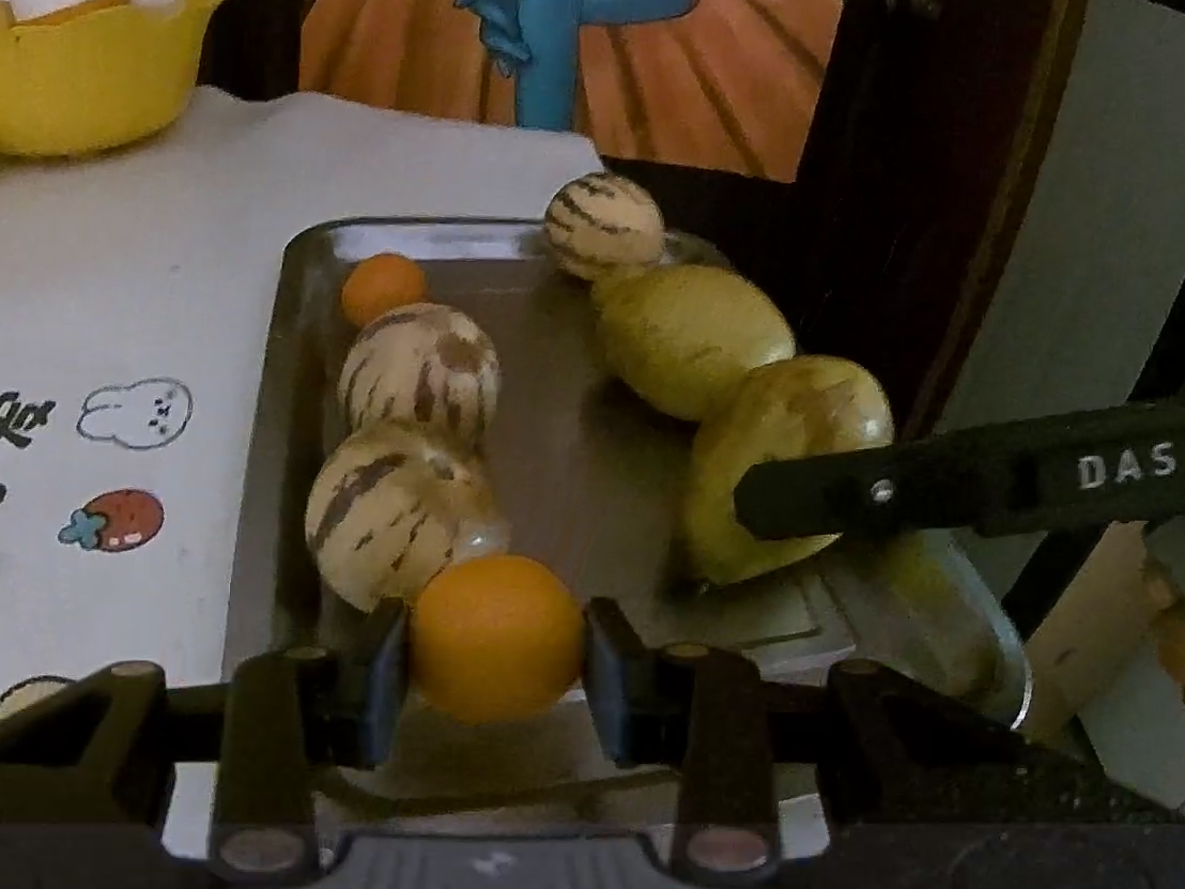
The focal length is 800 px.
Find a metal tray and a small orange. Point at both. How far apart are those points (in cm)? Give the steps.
Metal tray: pixel (585, 464), depth ≈ 25.8 cm
Small orange: pixel (496, 629), depth ≈ 12.8 cm
Difference across the image ≈ 3.6 cm
Depth difference = 25.8 - 12.8 = 13.0 cm
Straight-line distance = sqrt(difference across the image^2 + depth difference^2) = sqrt(3.6^2 + 13.0^2) = 13.5 cm
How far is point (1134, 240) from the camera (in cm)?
52.6
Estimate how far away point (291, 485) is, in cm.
21.6
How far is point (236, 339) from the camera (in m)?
0.29
